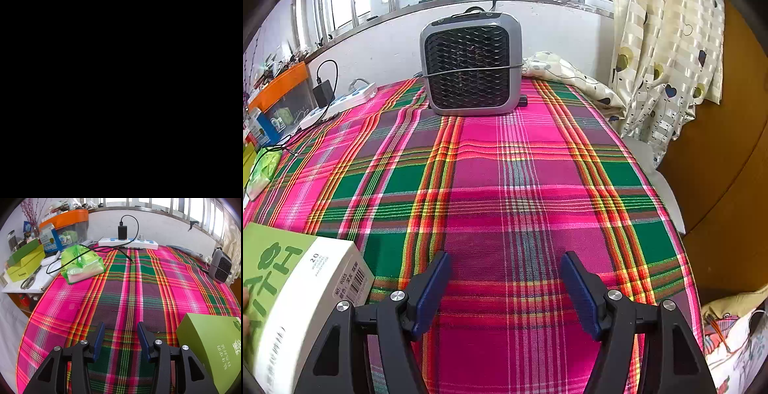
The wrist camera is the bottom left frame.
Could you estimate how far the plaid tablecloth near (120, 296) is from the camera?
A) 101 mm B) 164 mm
B
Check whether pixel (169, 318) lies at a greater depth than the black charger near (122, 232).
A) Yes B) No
B
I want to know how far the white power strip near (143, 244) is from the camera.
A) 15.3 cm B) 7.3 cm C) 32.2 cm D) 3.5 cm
C
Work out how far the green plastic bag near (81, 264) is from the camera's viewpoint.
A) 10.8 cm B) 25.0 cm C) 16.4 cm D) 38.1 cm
C
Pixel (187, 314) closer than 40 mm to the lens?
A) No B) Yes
A
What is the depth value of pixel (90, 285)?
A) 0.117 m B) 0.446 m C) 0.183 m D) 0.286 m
C
